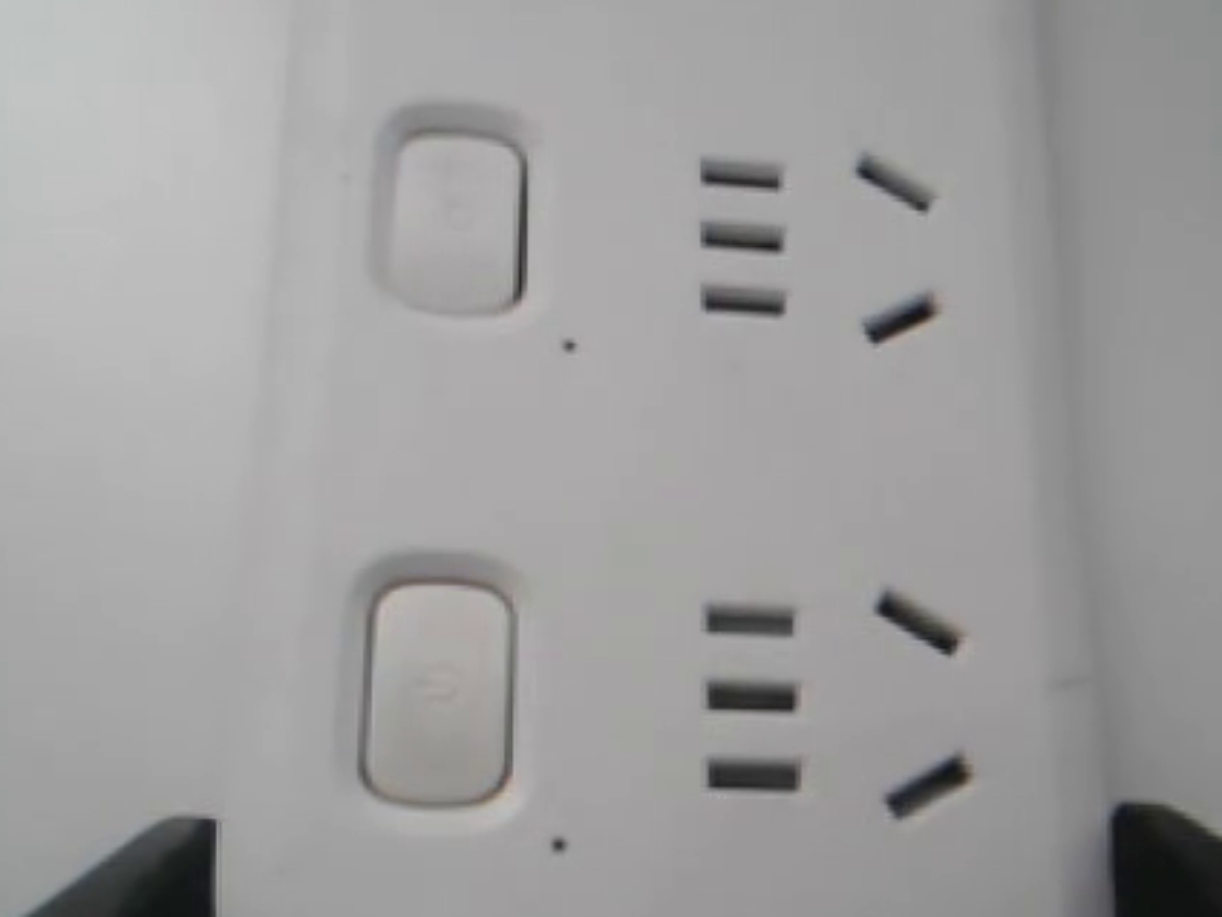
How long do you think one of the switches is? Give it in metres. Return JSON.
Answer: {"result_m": 0.017}
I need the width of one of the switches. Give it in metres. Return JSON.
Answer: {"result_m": 0.011}
